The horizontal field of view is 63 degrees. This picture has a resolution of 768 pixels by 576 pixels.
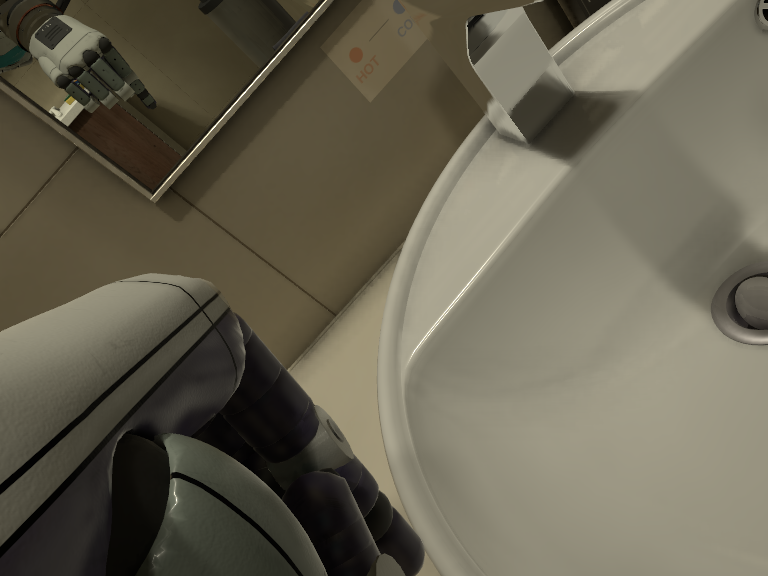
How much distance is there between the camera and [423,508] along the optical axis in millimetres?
304

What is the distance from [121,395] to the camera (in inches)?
3.23

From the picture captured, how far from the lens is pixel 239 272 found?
0.53 meters

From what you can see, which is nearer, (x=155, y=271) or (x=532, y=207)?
(x=532, y=207)

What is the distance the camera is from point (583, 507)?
1.158 ft

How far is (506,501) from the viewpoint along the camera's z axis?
349 mm

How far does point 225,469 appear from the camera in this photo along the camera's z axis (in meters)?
0.08

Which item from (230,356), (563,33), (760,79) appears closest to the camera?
(230,356)

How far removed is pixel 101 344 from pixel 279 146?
43.3 centimetres

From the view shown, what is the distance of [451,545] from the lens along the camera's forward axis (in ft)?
0.94

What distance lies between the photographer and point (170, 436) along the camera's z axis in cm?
8.5

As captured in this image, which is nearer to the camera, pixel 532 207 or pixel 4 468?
pixel 4 468

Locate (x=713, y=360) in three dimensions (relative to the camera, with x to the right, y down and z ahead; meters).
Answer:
(0.208, 0.046, 0.395)

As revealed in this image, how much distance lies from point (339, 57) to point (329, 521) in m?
0.43

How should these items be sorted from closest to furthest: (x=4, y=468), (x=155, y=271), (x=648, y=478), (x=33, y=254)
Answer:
(x=4, y=468) → (x=648, y=478) → (x=33, y=254) → (x=155, y=271)

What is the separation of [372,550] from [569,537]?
241mm

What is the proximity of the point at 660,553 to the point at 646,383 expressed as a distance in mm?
120

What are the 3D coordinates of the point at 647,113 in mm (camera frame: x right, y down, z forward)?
(165, -109, 393)

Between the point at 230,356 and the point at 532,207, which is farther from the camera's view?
the point at 532,207

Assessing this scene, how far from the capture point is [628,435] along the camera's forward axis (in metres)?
0.39

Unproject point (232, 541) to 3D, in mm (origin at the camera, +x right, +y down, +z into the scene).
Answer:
(-19, 32, 78)

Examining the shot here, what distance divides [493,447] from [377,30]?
1.072 feet

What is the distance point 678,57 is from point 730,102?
5.4 centimetres
